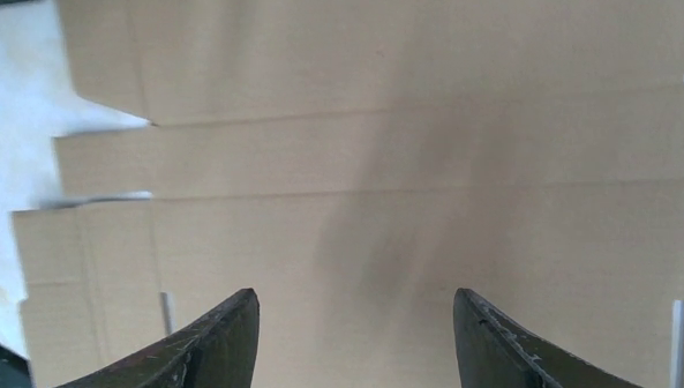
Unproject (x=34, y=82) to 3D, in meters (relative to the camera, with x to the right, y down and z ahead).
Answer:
(-0.131, -0.047, 0.222)

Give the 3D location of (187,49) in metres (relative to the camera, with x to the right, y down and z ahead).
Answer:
(-0.059, -0.055, 0.198)

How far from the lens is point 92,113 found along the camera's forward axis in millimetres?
215

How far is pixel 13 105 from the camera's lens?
0.227m

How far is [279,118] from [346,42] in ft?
0.122

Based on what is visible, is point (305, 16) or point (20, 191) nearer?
point (305, 16)

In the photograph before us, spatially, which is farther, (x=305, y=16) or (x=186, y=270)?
(x=186, y=270)

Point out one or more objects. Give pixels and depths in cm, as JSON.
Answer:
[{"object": "flat paper box", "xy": [399, 122], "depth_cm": 17.8}]

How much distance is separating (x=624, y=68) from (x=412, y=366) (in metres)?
0.128

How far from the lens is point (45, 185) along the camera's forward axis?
22.9 cm

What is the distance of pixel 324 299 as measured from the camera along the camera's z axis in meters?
0.196

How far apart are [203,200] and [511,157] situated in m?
0.121

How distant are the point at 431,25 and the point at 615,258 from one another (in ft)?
0.327

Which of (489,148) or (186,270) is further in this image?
(186,270)

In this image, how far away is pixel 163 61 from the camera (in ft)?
0.663

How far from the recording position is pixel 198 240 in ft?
0.686

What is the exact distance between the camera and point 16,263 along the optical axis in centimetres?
24.1

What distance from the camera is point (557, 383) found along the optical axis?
0.077m
